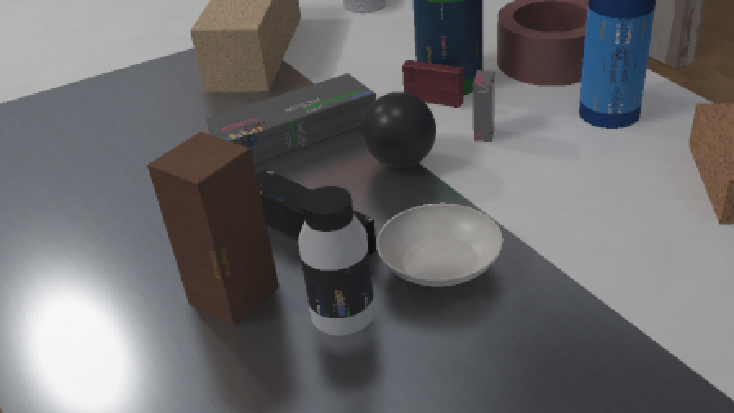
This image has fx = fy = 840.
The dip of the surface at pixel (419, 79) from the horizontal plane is 90 deg.
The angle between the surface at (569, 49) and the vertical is 0 deg.
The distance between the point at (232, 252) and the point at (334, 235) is 7.4 cm.
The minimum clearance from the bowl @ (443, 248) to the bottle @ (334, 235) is 1.6 cm.
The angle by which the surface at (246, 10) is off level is 0 deg.
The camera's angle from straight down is 55 deg.
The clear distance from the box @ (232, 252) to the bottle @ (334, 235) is 3.3 cm.
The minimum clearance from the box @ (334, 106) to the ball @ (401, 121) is 4.2 cm.
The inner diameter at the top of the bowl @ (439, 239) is 8.6 cm.
